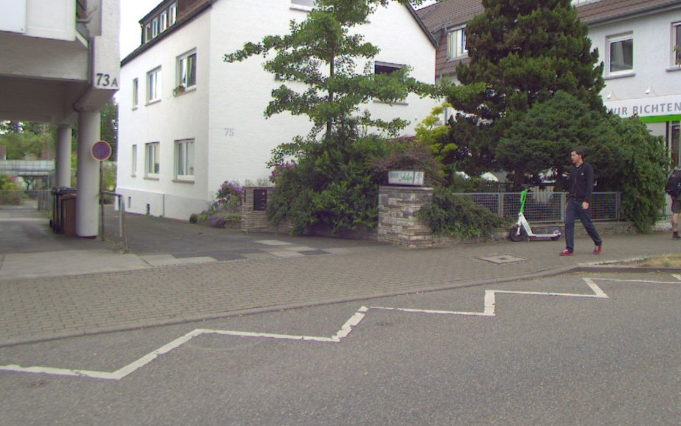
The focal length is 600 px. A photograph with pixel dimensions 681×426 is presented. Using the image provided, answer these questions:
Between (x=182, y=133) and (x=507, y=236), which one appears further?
(x=182, y=133)

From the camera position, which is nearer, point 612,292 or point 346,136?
point 612,292

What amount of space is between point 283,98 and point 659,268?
25.7 ft

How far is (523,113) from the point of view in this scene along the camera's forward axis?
14399 millimetres

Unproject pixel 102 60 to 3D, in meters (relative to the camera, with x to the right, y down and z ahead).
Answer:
(-4.26, -2.61, 10.55)

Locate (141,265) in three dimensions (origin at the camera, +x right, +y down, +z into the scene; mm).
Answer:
(-2850, 707, 8633)

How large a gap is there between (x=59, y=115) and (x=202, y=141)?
15.2 ft

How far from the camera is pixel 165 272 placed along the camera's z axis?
8313mm

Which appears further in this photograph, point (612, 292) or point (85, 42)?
point (85, 42)

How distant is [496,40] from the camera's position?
1690cm

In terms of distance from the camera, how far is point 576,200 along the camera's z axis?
35.8 ft

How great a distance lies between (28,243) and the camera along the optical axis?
1059 centimetres

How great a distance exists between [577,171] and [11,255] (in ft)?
31.7

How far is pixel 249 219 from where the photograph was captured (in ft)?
50.2

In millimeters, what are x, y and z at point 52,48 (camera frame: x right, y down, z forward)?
(-5053, -2780, 10352)

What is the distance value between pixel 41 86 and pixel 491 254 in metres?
12.0

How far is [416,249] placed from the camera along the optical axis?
34.8 feet

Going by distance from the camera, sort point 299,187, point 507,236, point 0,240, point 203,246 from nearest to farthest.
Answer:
point 203,246 < point 0,240 < point 507,236 < point 299,187

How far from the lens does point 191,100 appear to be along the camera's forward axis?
20.4m

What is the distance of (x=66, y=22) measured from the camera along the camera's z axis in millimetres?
9349

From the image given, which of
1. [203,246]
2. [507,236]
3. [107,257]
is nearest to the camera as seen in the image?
[107,257]

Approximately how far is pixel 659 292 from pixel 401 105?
1649 cm

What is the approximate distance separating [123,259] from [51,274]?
1.22m
